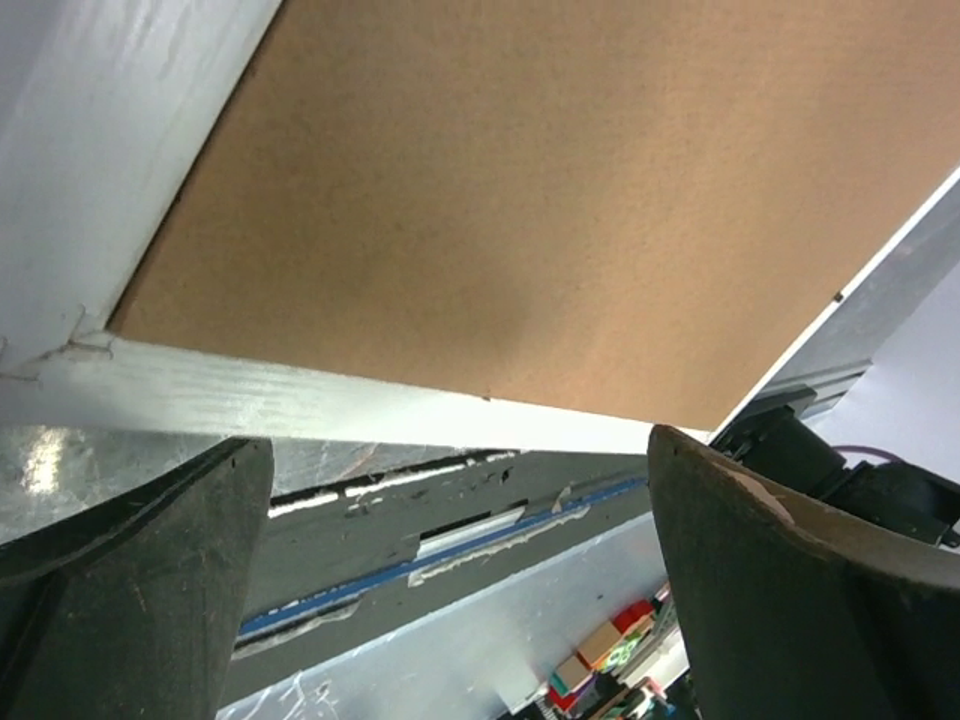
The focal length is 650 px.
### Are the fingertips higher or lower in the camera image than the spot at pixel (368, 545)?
higher

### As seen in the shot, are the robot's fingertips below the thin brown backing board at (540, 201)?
yes

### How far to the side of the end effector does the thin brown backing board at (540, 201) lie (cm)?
right 1.7

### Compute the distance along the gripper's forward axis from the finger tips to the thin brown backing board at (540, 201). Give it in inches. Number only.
0.9

